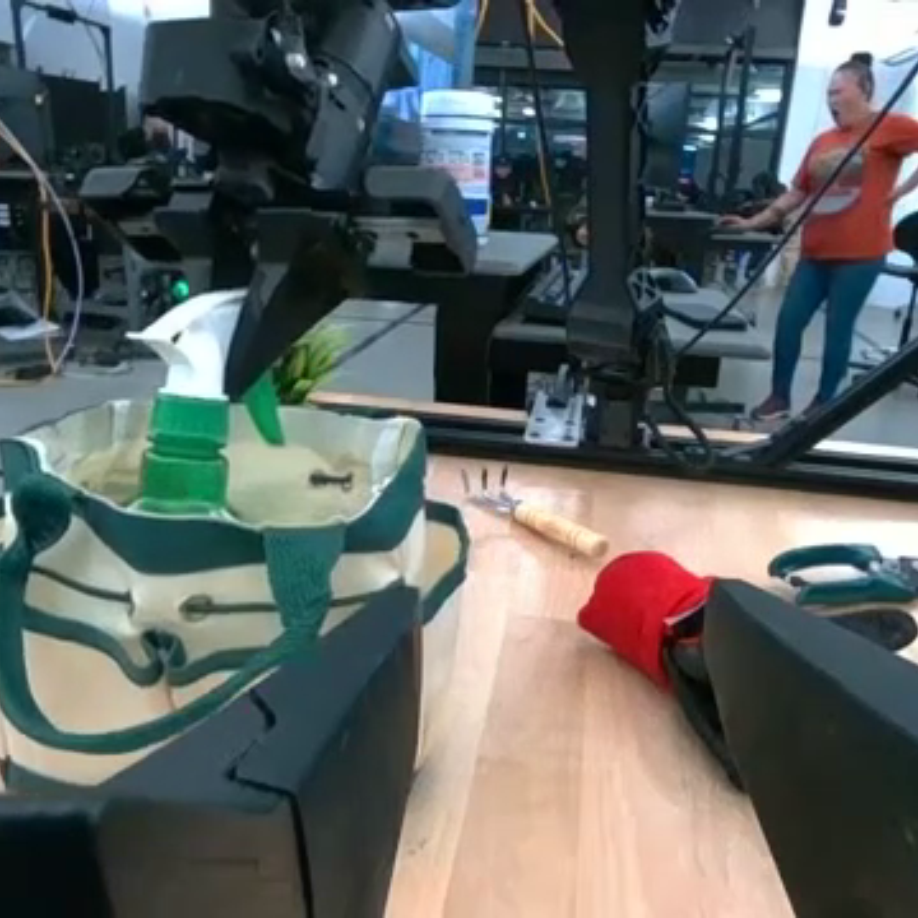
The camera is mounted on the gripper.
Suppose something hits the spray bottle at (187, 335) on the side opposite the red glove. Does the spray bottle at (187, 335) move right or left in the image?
right
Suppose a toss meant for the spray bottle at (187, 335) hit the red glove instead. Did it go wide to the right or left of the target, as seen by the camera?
right
